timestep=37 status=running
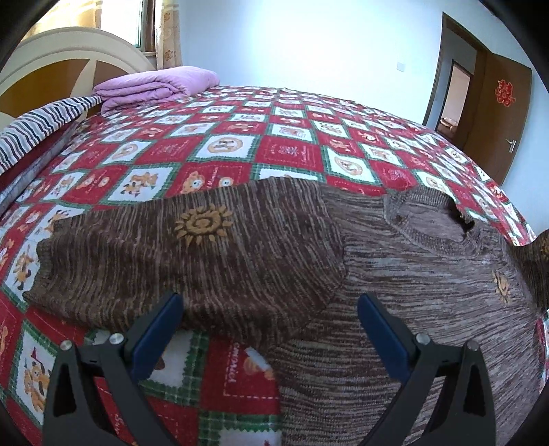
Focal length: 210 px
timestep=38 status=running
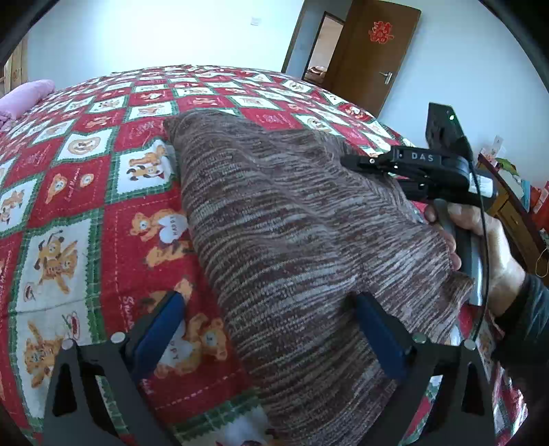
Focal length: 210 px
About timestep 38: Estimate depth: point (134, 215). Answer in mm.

Somewhere near 137 mm.

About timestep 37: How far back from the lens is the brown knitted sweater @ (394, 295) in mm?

I'd estimate 142 mm.

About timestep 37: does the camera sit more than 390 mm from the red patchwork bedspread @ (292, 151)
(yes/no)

no

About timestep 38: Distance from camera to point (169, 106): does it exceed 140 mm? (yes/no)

yes

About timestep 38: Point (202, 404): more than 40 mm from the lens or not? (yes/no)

yes

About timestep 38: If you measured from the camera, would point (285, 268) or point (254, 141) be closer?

The closer one is point (285, 268).

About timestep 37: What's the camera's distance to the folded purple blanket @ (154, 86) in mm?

About 583 mm from the camera.

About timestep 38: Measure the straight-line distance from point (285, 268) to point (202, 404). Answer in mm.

About 82 mm, straight-line.

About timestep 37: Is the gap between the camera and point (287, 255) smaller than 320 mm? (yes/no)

yes

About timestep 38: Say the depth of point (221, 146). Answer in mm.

Approximately 145 mm.

